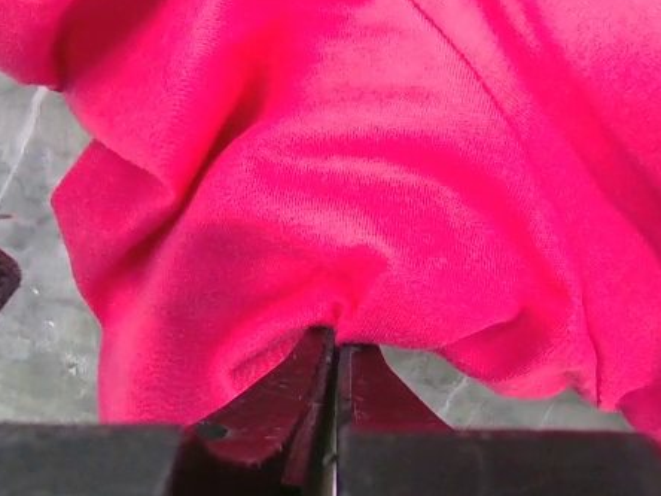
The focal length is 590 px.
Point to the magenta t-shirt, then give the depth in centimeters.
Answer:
[471, 122], 11.1 centimeters

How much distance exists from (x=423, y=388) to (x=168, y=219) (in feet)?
0.248

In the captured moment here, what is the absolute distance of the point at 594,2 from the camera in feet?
0.318

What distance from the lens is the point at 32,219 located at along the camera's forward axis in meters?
0.172

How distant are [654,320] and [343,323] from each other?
0.209 feet

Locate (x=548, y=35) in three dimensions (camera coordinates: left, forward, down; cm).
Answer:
(-3.9, 10.3, -3.8)

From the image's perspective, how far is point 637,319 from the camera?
0.115 meters

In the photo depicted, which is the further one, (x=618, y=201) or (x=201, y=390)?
(x=201, y=390)

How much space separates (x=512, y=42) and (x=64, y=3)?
8.8 centimetres

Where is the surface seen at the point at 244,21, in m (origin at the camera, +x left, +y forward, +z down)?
(0.017, 0.117, -0.045)

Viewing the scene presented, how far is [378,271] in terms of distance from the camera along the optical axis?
0.115m

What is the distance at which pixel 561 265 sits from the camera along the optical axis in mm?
113

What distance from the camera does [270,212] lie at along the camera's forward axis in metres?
0.118

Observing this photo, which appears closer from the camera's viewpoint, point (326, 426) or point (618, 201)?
point (326, 426)

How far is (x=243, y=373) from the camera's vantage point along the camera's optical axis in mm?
138

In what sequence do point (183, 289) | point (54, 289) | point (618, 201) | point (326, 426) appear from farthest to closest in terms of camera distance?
point (54, 289), point (183, 289), point (618, 201), point (326, 426)

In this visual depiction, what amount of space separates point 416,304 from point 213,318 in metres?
0.048

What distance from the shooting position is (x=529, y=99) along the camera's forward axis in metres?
0.111
